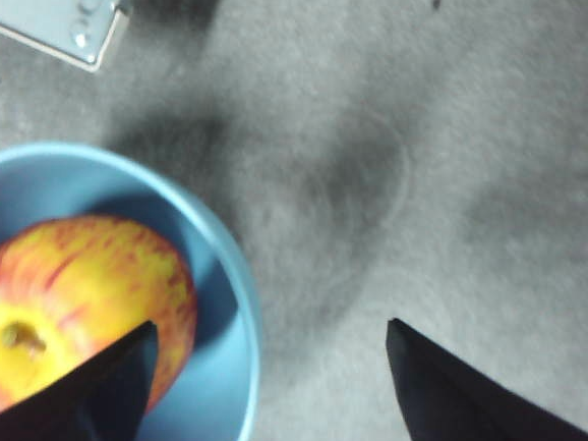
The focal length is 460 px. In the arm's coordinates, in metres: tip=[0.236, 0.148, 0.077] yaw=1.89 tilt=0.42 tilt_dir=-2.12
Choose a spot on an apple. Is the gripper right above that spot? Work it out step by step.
Apple: pixel (49, 297)
Where the gripper would land: (311, 296)
Error right in the picture ≈ -0.058 m
Error up in the picture ≈ 0.010 m
Picture right, in the arm's axes = (cos(yaw), sin(yaw)) = (cos(1.89), sin(1.89)) = (-0.314, 0.949)
Picture up, in the arm's axes = (-sin(yaw), cos(yaw)) = (-0.949, -0.314)
Move = error right * picture right + error up * picture up = -0.058 * (-0.314, 0.949) + 0.010 * (-0.949, -0.314) = (0.009, -0.058) m
New position = tip + move = (0.236, 0.148) + (0.009, -0.058) = (0.245, 0.090) m
Distance to move = sqrt(0.009^2 + (-0.058)^2) = 0.059 m
Lined up (within 0.02 m)? 0.059 >= 0.02, so no
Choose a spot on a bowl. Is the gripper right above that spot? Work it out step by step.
Bowl: pixel (197, 430)
Where the gripper would land: (311, 296)
Error right in the picture ≈ -0.034 m
Error up in the picture ≈ -0.043 m
Picture right, in the arm's axes = (cos(yaw), sin(yaw)) = (cos(1.89), sin(1.89)) = (-0.314, 0.949)
Picture up, in the arm's axes = (-sin(yaw), cos(yaw)) = (-0.949, -0.314)
Move = error right * picture right + error up * picture up = -0.034 * (-0.314, 0.949) + (-0.043) * (-0.949, -0.314) = (0.051, -0.019) m
New position = tip + move = (0.236, 0.148) + (0.051, -0.019) = (0.287, 0.129) m
Distance to move = sqrt(0.051^2 + (-0.019)^2) = 0.054 m
Lined up (within 0.02 m)? 0.054 >= 0.02, so no
